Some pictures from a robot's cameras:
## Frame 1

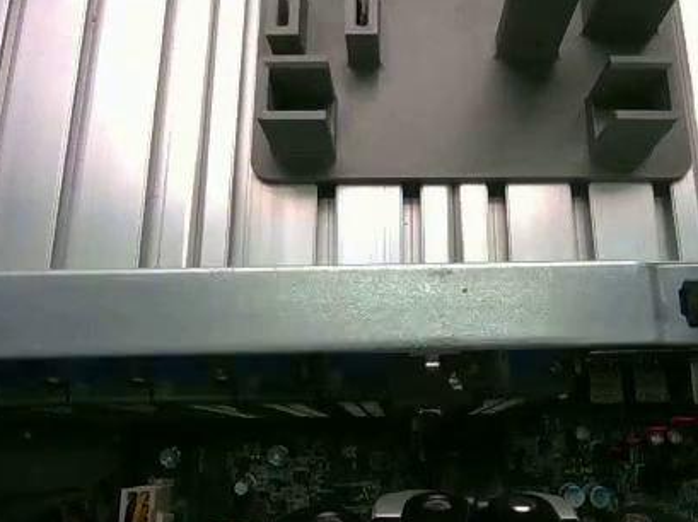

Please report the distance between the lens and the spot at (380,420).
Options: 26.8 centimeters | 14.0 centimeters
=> 26.8 centimeters
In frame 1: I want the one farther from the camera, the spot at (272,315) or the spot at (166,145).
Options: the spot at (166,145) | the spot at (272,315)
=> the spot at (166,145)
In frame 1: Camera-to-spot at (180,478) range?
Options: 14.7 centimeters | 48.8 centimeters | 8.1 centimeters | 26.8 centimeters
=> 26.8 centimeters
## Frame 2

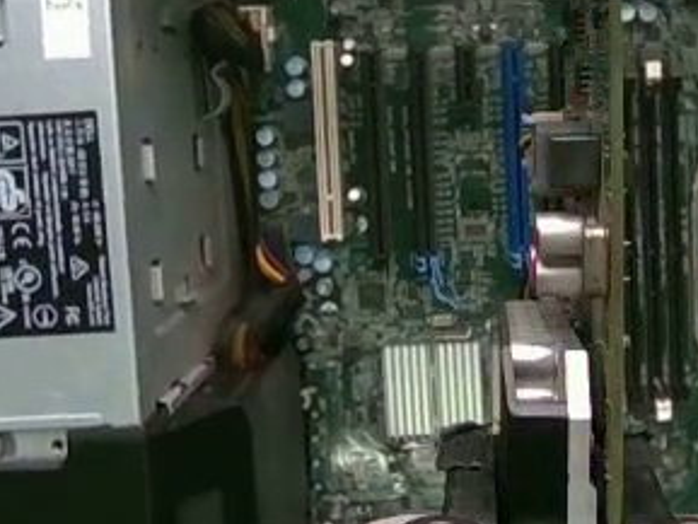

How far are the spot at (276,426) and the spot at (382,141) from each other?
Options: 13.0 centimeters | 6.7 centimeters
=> 13.0 centimeters
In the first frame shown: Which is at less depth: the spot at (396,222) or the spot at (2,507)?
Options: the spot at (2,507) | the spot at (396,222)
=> the spot at (2,507)
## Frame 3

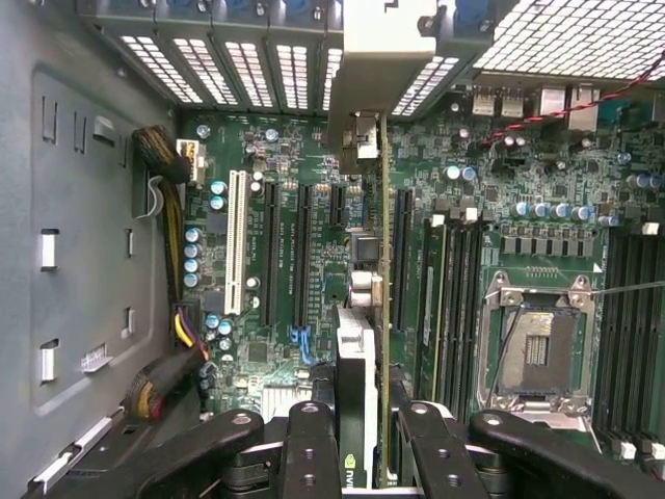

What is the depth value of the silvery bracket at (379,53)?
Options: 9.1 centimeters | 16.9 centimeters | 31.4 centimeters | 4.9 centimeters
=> 9.1 centimeters
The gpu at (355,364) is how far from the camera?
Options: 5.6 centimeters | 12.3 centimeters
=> 12.3 centimeters
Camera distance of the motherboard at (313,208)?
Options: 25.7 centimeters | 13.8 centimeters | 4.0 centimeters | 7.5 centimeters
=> 25.7 centimeters
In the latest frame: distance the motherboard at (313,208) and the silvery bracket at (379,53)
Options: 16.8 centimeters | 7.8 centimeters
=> 16.8 centimeters
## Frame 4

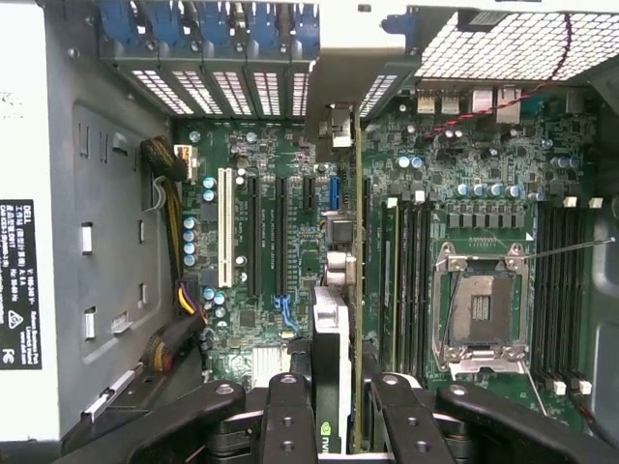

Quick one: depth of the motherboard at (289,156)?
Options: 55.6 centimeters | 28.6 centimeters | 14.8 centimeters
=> 28.6 centimeters
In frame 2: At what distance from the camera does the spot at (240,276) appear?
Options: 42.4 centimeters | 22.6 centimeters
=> 42.4 centimeters
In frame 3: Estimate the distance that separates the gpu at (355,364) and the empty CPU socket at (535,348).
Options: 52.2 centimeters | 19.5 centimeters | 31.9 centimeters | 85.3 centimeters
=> 19.5 centimeters
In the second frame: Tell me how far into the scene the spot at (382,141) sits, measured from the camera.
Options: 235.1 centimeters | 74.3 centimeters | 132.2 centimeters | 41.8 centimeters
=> 41.8 centimeters
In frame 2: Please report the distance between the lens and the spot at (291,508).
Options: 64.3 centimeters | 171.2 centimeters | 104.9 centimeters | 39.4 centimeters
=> 39.4 centimeters
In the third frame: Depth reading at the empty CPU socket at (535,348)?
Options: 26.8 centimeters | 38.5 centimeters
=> 26.8 centimeters
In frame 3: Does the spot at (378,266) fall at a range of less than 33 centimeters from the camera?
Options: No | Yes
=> Yes
